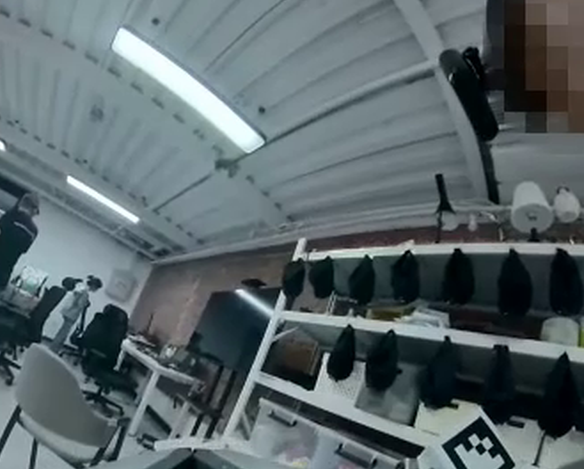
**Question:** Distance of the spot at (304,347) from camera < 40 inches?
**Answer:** No

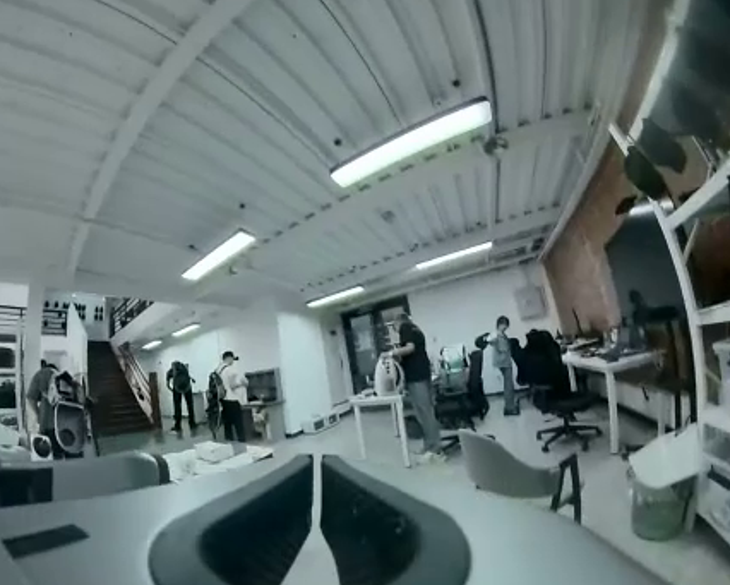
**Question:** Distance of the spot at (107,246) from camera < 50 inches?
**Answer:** No

